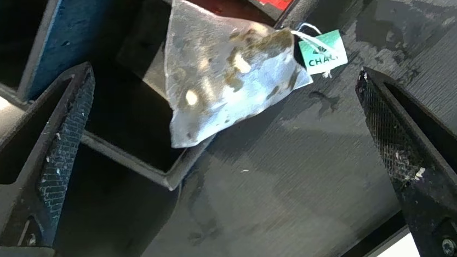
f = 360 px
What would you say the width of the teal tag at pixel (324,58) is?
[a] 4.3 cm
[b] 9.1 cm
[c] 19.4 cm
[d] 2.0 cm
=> [d] 2.0 cm
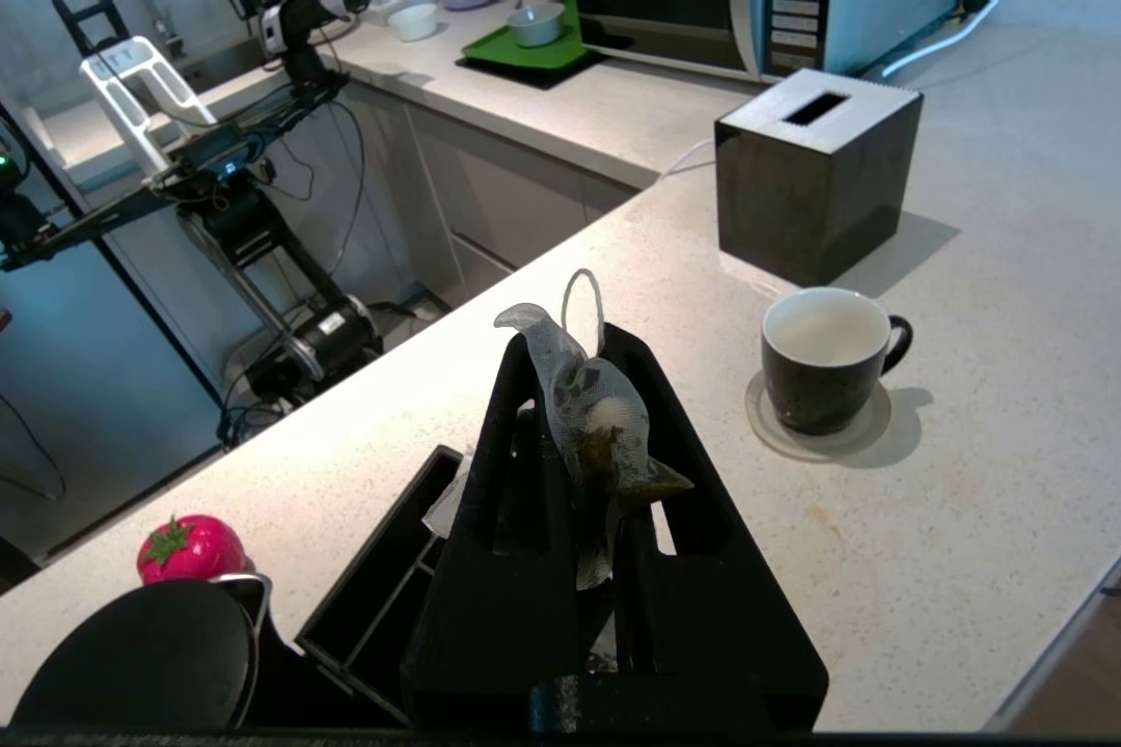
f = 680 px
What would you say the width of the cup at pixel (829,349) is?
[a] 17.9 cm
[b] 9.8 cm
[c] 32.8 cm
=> [b] 9.8 cm
